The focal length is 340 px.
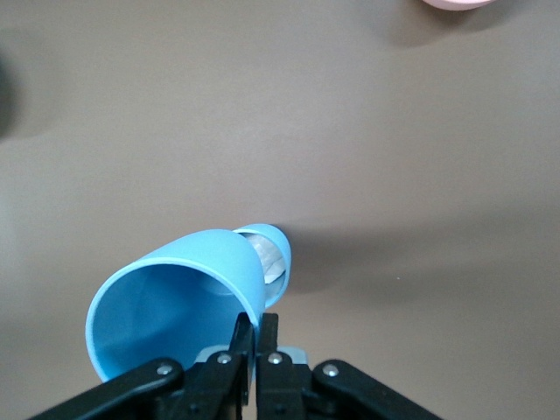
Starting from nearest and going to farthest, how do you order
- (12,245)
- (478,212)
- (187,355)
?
(187,355)
(478,212)
(12,245)

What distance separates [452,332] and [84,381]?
19.36 inches

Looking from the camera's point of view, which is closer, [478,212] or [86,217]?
[478,212]

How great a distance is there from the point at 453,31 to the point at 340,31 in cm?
12.0

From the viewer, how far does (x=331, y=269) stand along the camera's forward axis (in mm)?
406

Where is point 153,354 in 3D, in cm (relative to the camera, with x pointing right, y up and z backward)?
(-6.9, -7.7, -18.1)

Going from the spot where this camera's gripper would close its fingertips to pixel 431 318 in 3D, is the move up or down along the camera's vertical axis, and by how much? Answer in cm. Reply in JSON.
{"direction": "down", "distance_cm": 6.6}

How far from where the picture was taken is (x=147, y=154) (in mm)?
419

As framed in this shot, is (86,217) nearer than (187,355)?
No

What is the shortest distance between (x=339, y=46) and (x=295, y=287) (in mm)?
284

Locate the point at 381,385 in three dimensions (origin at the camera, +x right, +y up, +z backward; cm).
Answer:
(3.0, -5.3, -10.3)

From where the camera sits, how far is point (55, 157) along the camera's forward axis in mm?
435

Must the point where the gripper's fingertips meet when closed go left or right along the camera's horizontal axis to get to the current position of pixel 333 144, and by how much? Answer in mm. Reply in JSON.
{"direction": "right", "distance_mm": 70}

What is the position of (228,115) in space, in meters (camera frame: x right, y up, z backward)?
(-0.063, 0.113, -0.401)

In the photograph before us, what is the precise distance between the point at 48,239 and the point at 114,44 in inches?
10.54

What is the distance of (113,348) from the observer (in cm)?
15.8

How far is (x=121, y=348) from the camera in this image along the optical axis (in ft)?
0.54

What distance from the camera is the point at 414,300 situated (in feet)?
1.30

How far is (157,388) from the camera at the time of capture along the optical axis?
0.334 feet

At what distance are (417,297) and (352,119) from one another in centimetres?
22.0

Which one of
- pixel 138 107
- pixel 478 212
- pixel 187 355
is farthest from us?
pixel 138 107

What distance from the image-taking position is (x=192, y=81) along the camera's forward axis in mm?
401

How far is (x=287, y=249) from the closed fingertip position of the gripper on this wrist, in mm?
206

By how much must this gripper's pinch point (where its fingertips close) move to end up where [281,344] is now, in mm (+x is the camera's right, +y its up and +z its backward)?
(10, -108, -262)

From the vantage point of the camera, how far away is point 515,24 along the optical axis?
351 mm

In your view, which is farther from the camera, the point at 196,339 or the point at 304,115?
the point at 304,115

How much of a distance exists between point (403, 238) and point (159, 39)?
0.37m
